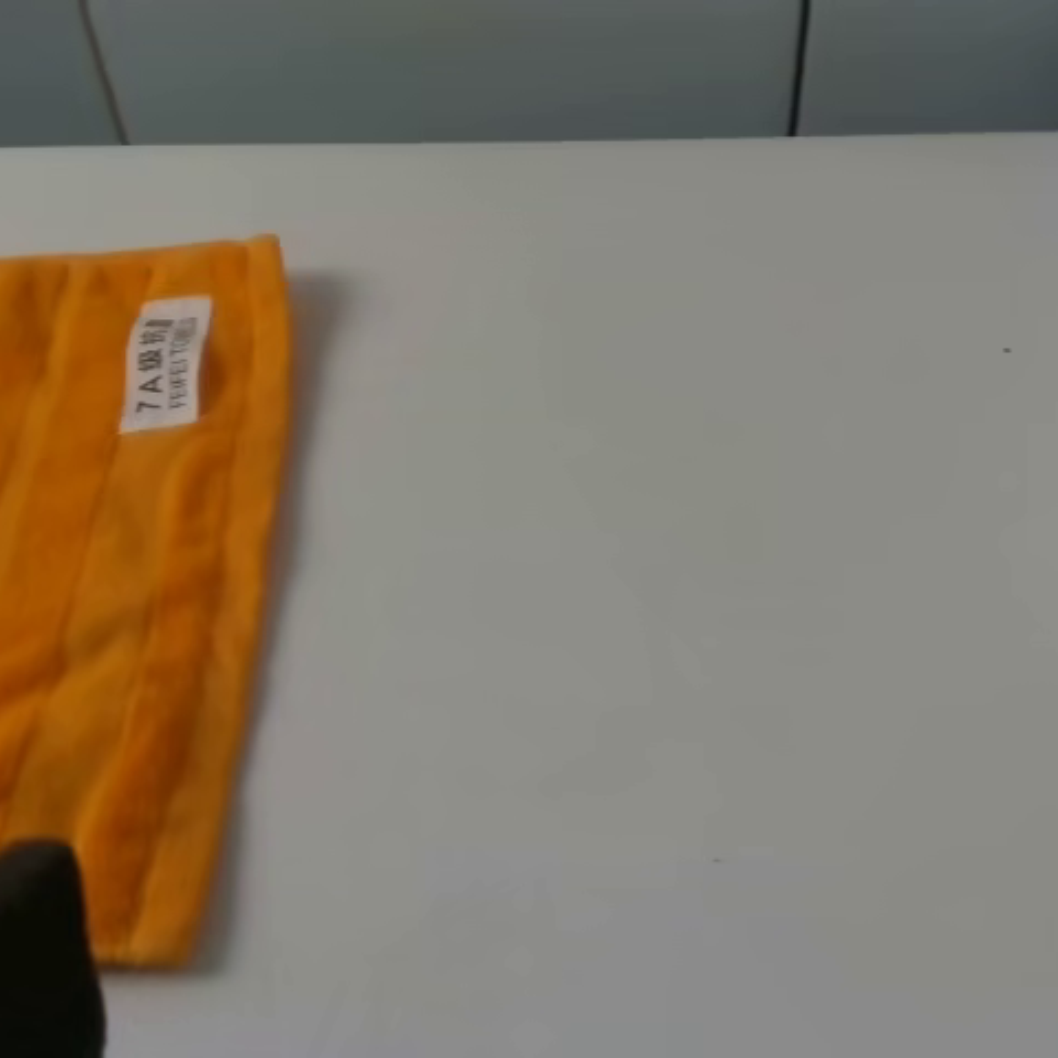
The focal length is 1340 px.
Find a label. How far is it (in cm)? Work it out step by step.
Pixel: (168, 336)
Endpoints: (125, 359), (199, 369)
Apparent size = √((199 - 125)² + (369 - 359)²) = 75 px
Physical size ≈ 2.8 cm
Distance from the camera = focal length × physical size / apparent size = 1340 × 2.8 / 75 = 50.0 cm
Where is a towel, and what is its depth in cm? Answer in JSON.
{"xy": [73, 417], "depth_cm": 49.2}
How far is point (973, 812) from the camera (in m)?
0.406
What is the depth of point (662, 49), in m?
0.688
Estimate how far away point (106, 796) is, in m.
0.392
